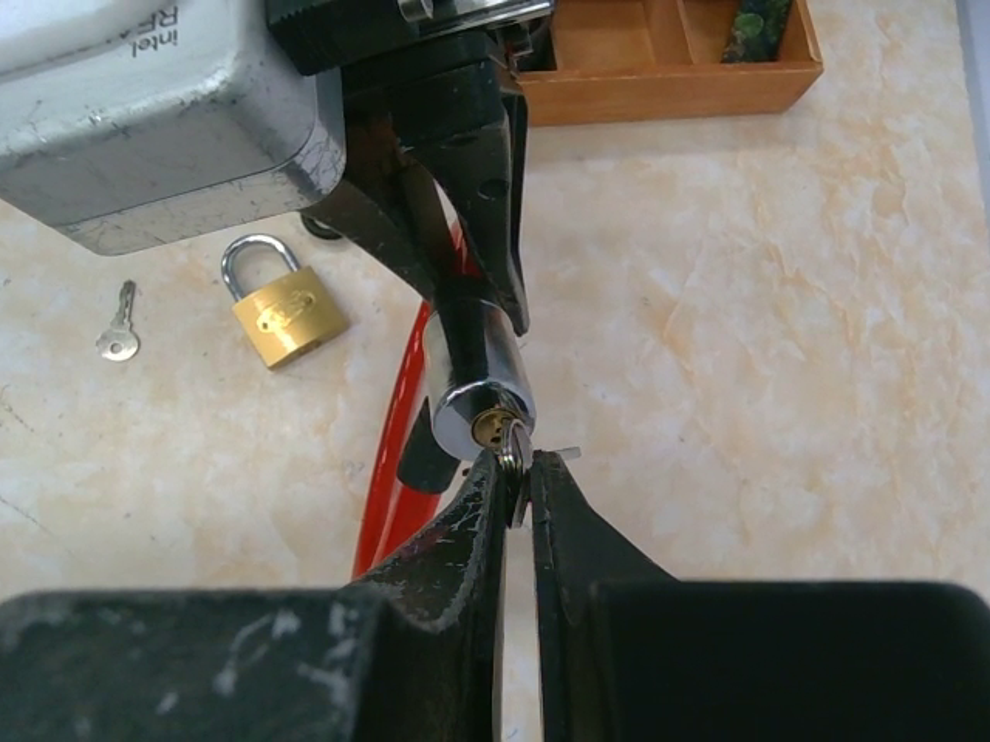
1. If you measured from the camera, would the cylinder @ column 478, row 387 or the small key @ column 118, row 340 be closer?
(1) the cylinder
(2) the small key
(1)
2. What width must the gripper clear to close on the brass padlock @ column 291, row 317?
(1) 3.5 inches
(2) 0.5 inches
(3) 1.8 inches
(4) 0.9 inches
(3)
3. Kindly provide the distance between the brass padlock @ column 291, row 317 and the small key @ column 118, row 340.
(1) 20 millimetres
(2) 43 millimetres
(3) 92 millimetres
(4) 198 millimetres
(3)
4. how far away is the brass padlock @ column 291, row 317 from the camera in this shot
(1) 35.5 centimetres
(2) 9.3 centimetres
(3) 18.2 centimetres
(1)
